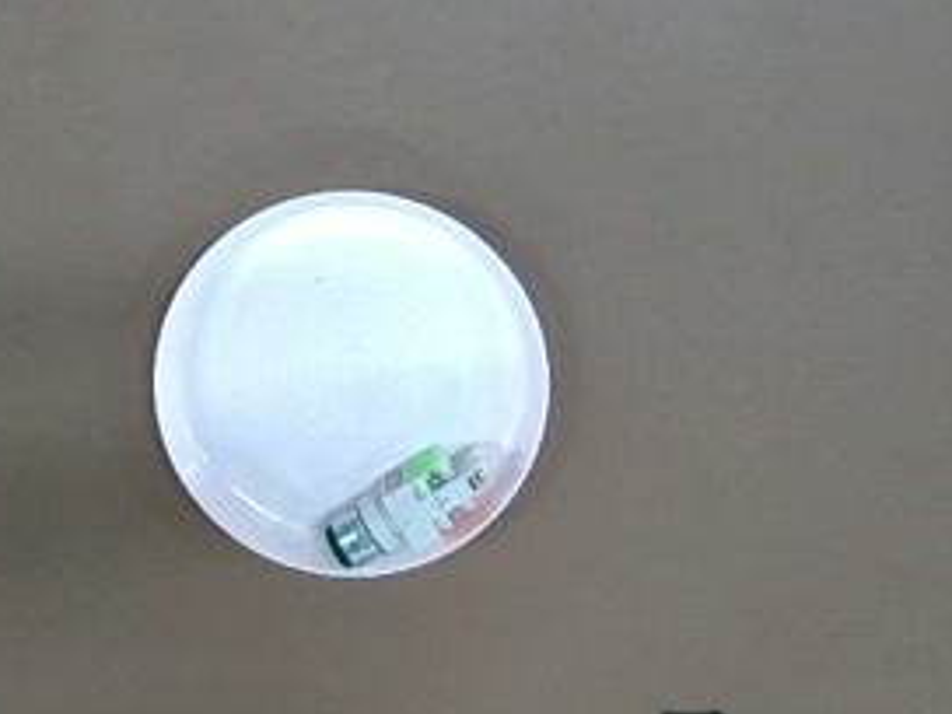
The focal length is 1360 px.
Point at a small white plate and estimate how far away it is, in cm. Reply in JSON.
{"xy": [348, 334], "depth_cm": 64.3}
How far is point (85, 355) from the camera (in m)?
0.65
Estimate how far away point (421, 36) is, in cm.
62.6
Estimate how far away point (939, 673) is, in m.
0.66
